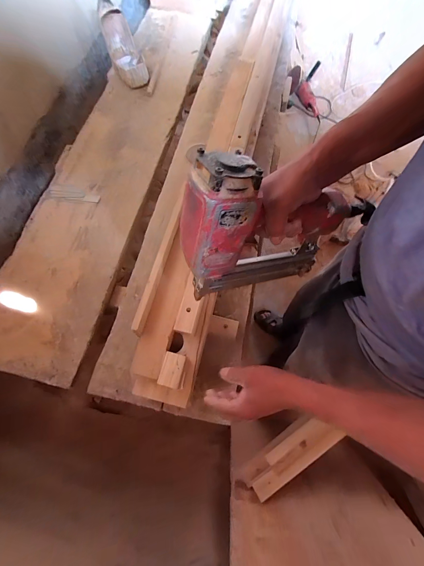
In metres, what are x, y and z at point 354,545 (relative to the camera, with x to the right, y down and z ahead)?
(0.312, 0.574, 0.557)

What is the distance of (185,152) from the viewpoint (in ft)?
2.72

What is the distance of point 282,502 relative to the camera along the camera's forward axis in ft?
2.00

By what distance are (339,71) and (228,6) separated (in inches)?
50.06

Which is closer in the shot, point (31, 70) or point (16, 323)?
point (16, 323)

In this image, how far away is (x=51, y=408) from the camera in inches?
41.56

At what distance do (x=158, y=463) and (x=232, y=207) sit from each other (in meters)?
1.04

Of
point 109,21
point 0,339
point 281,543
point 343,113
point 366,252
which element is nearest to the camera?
point 366,252

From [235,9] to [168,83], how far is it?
477mm

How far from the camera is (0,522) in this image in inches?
22.72

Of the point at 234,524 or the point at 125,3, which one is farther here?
the point at 125,3

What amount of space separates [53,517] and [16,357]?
41.0cm

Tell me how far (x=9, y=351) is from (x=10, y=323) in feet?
0.22

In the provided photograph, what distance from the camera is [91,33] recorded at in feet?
3.47

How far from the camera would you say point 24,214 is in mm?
881

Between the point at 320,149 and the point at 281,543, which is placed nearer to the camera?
the point at 320,149

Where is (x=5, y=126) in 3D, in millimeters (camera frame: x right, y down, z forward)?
(-635, -482, 782)

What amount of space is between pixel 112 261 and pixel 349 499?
88.5 cm

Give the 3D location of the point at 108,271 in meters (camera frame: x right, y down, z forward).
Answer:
(-0.274, -0.031, 0.672)

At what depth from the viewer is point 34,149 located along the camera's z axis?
88.7 centimetres

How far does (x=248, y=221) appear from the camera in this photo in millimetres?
298

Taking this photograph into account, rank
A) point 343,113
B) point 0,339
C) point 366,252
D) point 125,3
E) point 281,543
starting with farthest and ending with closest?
point 343,113
point 125,3
point 0,339
point 281,543
point 366,252

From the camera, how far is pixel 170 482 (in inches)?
34.61
